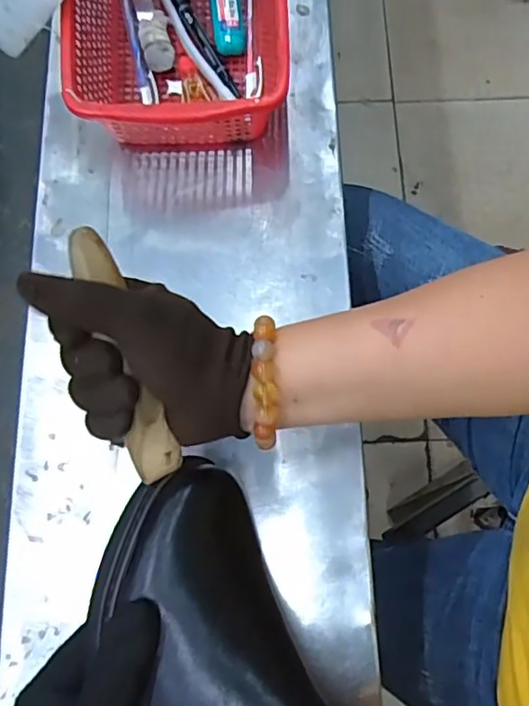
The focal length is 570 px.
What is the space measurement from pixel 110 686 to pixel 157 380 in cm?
14.3

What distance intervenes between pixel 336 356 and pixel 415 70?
51.72 inches

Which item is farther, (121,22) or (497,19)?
(497,19)

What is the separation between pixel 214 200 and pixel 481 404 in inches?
9.78

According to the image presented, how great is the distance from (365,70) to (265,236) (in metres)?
1.126

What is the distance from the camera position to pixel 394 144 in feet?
4.343

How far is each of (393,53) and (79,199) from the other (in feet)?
3.969

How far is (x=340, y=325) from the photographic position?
0.298 meters

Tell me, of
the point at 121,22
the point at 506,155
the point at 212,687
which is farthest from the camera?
the point at 506,155

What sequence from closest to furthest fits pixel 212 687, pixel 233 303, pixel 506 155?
pixel 212 687 < pixel 233 303 < pixel 506 155

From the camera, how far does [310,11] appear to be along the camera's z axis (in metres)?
0.471

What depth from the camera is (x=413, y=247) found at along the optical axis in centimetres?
47.6

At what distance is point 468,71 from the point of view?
4.405ft

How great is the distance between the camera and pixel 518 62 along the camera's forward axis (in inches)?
52.88

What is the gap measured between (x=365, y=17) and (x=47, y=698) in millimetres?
1547

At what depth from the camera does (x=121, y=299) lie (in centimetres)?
28.4

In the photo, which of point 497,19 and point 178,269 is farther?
point 497,19

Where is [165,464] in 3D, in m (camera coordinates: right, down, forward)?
(-0.052, 0.060, 0.313)

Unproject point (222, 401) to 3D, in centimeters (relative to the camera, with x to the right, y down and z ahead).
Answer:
(-2.1, 2.5, 29.7)

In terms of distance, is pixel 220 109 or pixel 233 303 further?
pixel 233 303

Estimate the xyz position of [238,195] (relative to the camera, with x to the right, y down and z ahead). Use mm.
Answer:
(-18, -119, 432)

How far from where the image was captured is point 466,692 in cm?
41.3

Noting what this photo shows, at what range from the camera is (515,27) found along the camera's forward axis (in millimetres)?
1379
